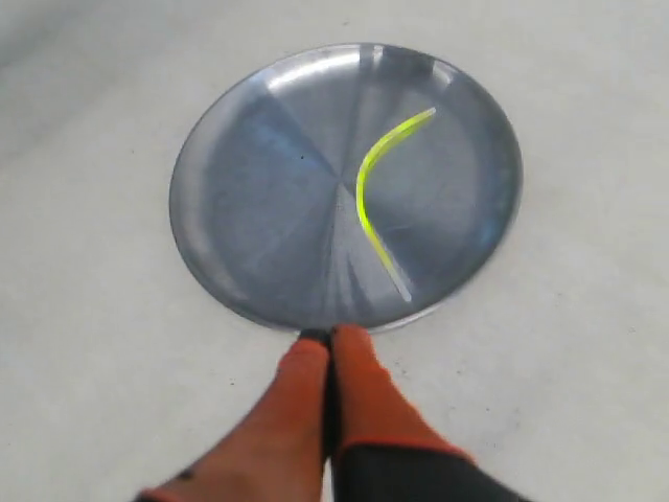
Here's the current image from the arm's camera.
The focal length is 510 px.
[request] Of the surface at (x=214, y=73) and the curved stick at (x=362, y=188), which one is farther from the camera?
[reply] surface at (x=214, y=73)
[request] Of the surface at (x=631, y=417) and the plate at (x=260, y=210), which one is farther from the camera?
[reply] plate at (x=260, y=210)
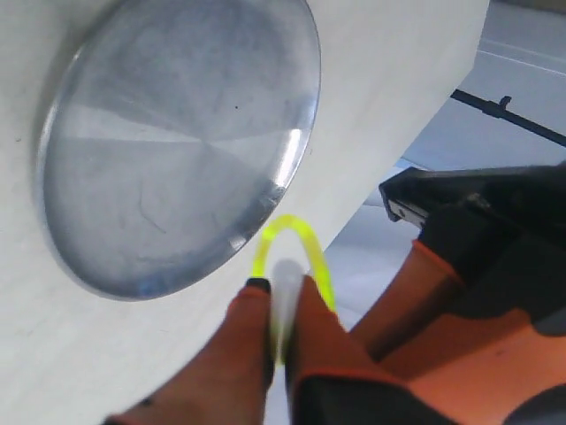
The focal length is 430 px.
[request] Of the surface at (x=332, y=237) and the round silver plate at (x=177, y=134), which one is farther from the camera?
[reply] surface at (x=332, y=237)
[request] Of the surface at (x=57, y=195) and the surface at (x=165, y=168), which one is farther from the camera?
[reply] surface at (x=165, y=168)
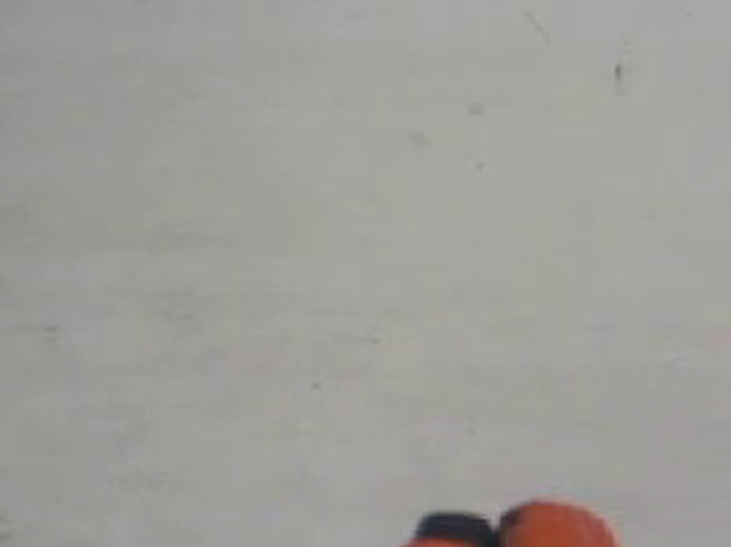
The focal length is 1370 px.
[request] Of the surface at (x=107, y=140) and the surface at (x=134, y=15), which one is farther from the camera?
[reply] surface at (x=134, y=15)
